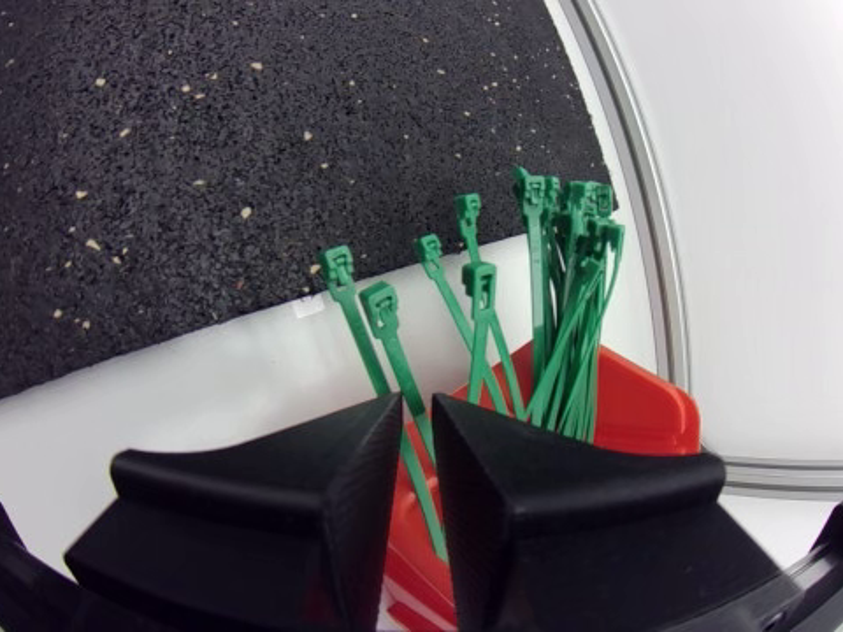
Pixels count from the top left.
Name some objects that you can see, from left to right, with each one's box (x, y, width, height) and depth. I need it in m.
green cable tie: [360, 281, 76, 182]; 0.115 m
green cable tie: [414, 233, 95, 183]; 0.136 m
green cable tie: [455, 193, 26, 70]; 0.135 m
green cable tie: [515, 167, 35, 216]; 0.142 m
green cable tie: [595, 184, 20, 35]; 0.168 m

